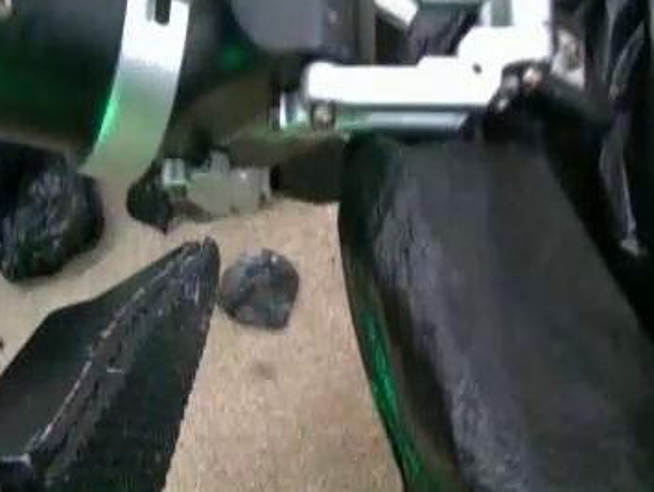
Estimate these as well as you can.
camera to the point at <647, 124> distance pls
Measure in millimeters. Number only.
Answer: 205
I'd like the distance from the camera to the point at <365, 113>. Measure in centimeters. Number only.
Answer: 13.8
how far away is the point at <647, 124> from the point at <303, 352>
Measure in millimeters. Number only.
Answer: 289
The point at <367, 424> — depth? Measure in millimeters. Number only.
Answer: 411
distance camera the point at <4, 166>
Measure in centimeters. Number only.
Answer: 49.0
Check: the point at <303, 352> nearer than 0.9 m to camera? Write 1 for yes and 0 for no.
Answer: 1
